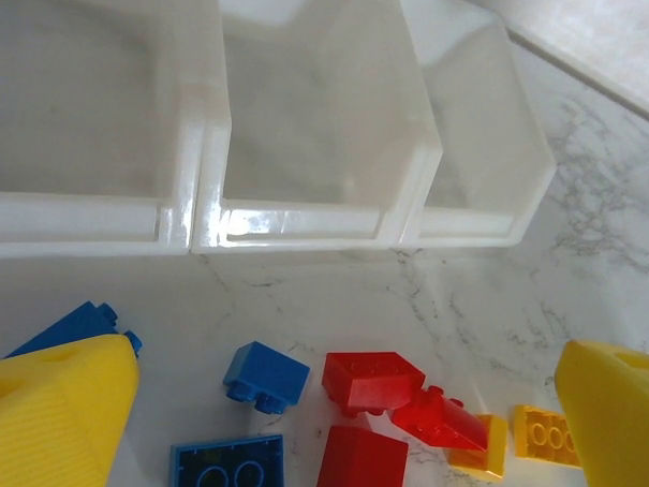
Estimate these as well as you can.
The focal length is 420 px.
Is the tray at (204, 225) to the gripper's left or to its right?
Answer: left
What is the forward (approach-axis) distance from the jaw tips to the tray at (204, 225)? No need to be exact. Spell it out.
Answer: eleven centimetres
